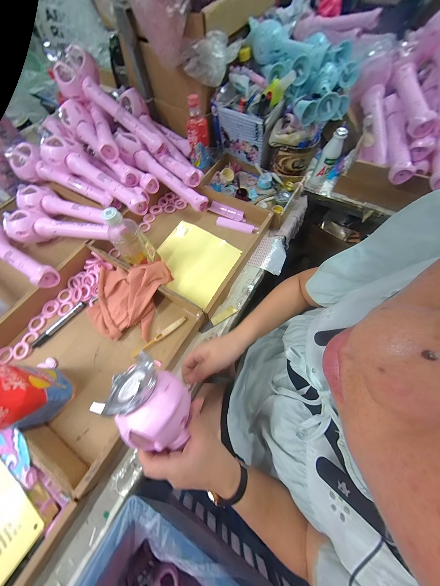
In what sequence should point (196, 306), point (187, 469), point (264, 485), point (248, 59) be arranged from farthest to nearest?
point (248, 59)
point (196, 306)
point (264, 485)
point (187, 469)

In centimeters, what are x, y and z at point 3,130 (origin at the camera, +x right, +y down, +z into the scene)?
(-78.2, -58.9, 67.0)

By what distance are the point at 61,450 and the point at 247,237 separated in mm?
610

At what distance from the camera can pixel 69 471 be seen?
1.004 feet

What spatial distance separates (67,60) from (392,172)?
89.7cm

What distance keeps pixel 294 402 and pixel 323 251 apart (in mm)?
831

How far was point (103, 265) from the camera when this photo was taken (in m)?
0.491

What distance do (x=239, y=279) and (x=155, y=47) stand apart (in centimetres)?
57.7

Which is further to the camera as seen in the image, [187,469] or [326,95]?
[326,95]

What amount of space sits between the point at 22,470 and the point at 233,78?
977 mm

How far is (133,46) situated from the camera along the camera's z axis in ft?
1.634

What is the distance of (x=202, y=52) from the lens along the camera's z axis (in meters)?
0.437

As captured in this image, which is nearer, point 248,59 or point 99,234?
point 99,234

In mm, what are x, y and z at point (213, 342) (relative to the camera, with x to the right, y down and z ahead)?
(-11, 82, 309)

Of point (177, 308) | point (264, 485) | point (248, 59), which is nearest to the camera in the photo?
point (264, 485)

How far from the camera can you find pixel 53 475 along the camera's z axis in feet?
0.950

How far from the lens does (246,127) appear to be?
52.7cm

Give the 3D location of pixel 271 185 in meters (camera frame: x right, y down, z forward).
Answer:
(0.168, -0.350, 0.603)

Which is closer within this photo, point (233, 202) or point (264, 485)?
point (264, 485)

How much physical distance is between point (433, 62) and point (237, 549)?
1.294 meters

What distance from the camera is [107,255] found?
18.60 inches

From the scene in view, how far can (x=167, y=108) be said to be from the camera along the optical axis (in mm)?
598

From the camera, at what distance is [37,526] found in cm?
26.7
